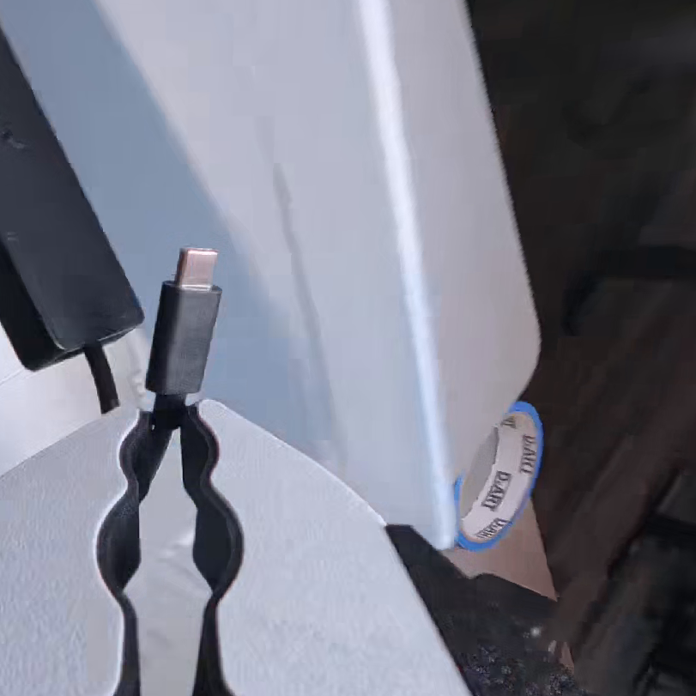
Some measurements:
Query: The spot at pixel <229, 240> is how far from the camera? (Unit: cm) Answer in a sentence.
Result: In this image, the depth of the spot at pixel <229, 240> is roughly 17.1 centimetres.
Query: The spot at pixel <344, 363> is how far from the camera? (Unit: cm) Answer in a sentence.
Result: In this image, the depth of the spot at pixel <344, 363> is roughly 16.7 centimetres.
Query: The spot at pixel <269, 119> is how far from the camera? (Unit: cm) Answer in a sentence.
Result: In this image, the depth of the spot at pixel <269, 119> is roughly 14.7 centimetres.
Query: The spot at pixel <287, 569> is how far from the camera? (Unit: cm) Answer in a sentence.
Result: In this image, the depth of the spot at pixel <287, 569> is roughly 8.5 centimetres.
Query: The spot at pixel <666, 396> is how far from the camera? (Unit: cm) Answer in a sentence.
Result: In this image, the depth of the spot at pixel <666, 396> is roughly 288.0 centimetres.
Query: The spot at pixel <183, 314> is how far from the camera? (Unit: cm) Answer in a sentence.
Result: In this image, the depth of the spot at pixel <183, 314> is roughly 11.7 centimetres.
